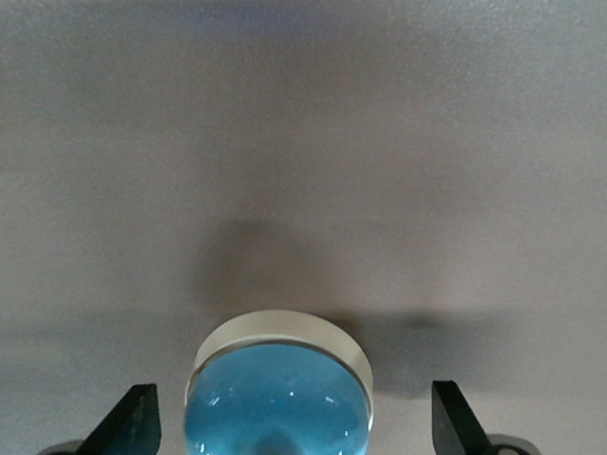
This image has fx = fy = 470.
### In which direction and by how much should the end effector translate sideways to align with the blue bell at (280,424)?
Left: 2 millimeters.

